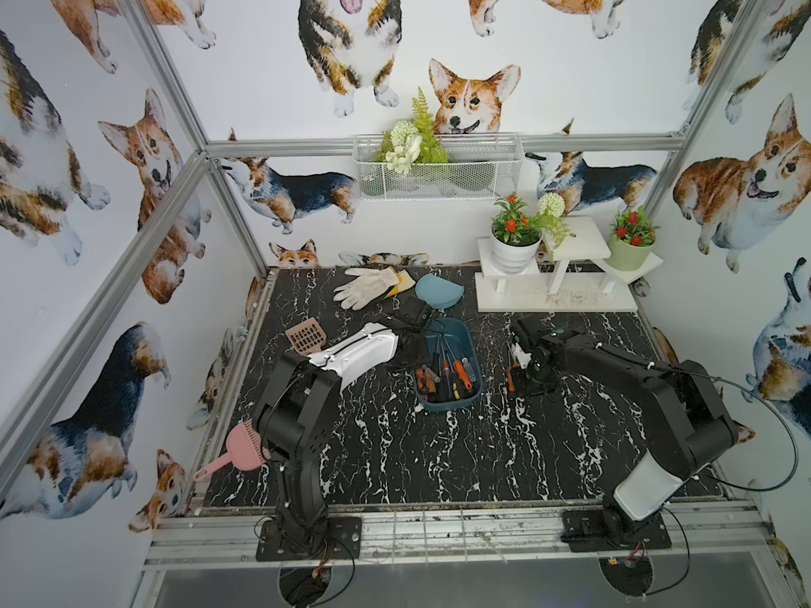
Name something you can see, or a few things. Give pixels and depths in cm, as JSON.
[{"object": "teal storage box", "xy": [462, 339], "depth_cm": 101.7}, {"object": "brown slotted scoop", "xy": [307, 337], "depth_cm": 107.2}, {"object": "yellow cloth", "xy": [404, 281], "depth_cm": 119.1}, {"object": "white stepped stand", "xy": [574, 274], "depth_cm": 123.5}, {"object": "green potted red flowers", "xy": [632, 242], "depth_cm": 94.1}, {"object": "blue plastic dustpan scoop", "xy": [437, 292], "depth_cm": 117.5}]
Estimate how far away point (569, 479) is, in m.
0.83
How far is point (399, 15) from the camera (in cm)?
76.3
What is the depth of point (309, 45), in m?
0.79
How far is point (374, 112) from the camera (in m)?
0.89
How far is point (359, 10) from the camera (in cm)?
75.2
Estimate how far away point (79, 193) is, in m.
0.60
